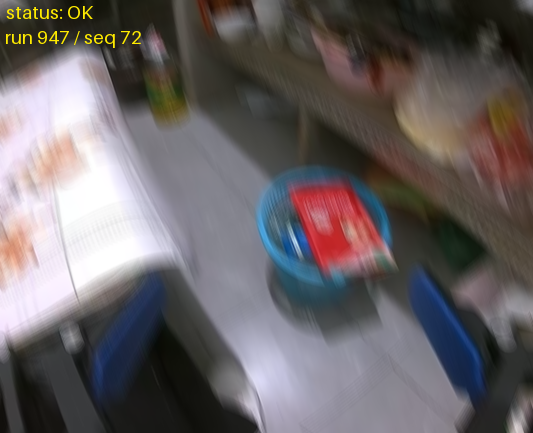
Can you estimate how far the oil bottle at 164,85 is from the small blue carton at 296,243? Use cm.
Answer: 90.4 centimetres
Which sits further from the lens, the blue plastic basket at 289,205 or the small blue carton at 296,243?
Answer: the blue plastic basket
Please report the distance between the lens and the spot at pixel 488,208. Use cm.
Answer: 36.9 centimetres
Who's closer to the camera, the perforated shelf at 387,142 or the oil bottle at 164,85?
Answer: the perforated shelf
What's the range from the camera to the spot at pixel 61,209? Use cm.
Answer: 23.8 centimetres
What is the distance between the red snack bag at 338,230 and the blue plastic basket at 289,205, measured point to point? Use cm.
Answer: 12.4 centimetres
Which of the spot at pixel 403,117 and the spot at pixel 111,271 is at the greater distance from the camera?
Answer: the spot at pixel 403,117
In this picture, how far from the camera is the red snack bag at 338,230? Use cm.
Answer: 53.7 centimetres
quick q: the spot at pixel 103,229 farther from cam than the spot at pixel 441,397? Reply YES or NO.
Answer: NO
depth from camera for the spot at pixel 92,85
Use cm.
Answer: 43.6 centimetres
